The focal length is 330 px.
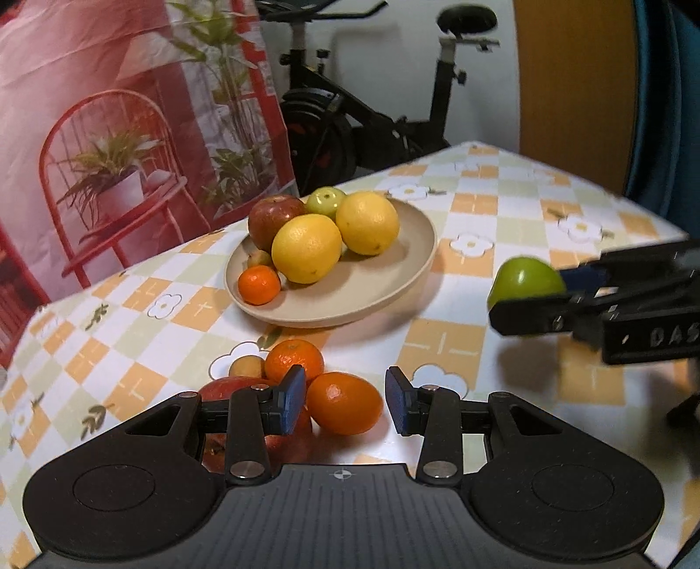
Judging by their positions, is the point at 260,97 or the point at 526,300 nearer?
the point at 526,300

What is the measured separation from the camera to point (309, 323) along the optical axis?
244 millimetres

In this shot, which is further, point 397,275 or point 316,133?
point 316,133

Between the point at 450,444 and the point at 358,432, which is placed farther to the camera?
the point at 358,432

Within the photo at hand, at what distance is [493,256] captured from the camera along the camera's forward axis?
0.296 m

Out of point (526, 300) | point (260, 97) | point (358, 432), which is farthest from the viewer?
point (260, 97)

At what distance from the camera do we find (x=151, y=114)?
679mm

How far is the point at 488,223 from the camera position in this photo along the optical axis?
0.339m

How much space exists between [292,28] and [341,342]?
4.226 feet

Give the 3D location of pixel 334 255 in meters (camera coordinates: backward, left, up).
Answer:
(-0.276, 0.007, 0.035)

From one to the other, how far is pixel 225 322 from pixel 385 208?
182mm

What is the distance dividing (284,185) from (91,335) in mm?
1097

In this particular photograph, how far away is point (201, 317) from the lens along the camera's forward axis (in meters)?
0.303

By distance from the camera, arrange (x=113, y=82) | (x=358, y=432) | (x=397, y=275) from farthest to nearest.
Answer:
(x=113, y=82), (x=397, y=275), (x=358, y=432)

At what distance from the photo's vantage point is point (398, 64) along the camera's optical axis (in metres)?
1.131

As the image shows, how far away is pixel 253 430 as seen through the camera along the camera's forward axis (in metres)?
0.077

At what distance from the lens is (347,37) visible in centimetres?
112.9

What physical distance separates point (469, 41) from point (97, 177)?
45.78 inches

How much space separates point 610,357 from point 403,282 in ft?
0.643

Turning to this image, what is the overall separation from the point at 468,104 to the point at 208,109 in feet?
3.353

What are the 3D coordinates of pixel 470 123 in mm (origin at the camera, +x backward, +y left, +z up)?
(-1192, -549, 745)

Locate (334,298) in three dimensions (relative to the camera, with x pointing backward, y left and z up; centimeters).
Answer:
(-28.5, 0.8, -0.2)

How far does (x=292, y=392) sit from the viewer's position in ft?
0.381
